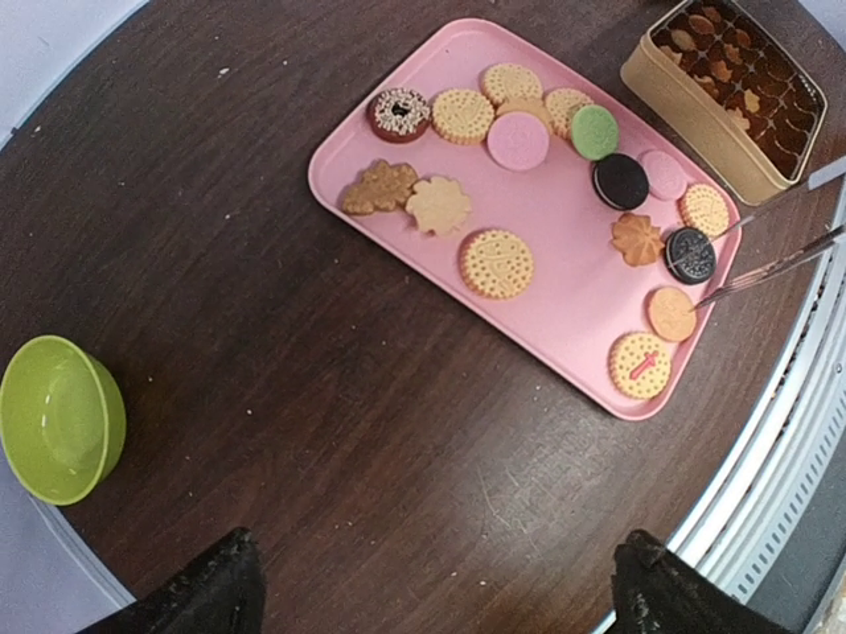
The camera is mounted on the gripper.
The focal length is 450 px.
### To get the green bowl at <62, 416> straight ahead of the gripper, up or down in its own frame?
The gripper should go down.

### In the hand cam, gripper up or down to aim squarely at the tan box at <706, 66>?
Go up.

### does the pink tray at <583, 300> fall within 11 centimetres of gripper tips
no

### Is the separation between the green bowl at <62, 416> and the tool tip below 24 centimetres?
no

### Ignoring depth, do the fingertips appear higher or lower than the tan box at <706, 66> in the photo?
In the photo, the fingertips appear lower than the tan box at <706, 66>.

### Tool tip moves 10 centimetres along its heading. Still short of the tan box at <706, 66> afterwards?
yes

